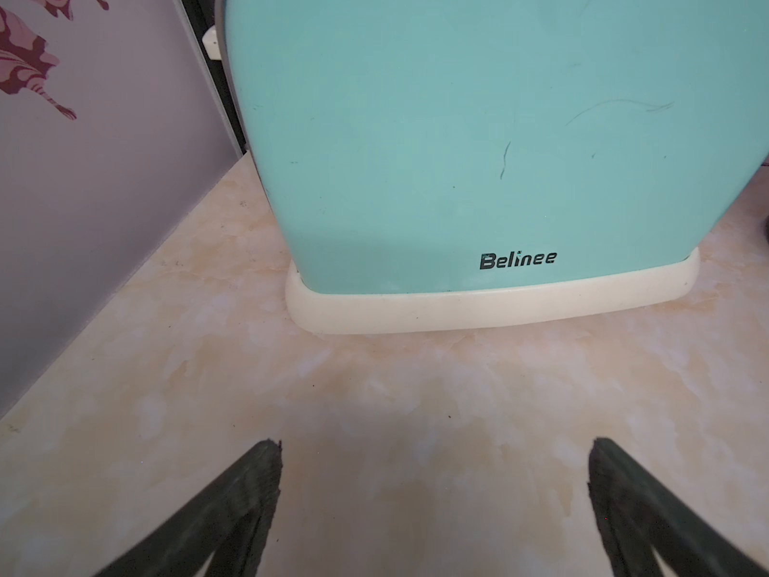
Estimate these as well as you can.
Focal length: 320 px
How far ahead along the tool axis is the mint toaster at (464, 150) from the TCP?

7.7 centimetres

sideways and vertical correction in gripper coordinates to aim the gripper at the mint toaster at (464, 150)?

1.4 centimetres to the right; 7.2 centimetres up

